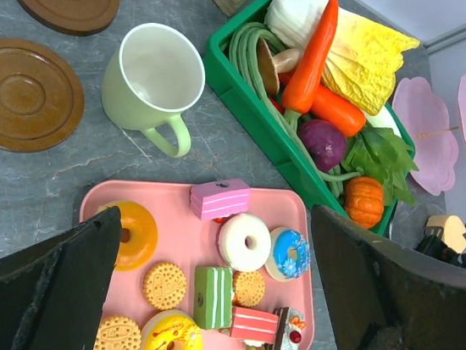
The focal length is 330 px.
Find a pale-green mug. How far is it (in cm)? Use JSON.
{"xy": [155, 74], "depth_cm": 34.9}
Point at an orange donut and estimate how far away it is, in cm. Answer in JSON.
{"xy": [140, 229], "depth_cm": 32.5}
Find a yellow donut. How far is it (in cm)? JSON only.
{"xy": [172, 341], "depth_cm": 34.5}
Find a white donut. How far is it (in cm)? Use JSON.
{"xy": [245, 258], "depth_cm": 38.5}
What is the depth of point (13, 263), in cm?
8.7
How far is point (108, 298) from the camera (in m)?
0.33
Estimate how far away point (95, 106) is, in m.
0.35
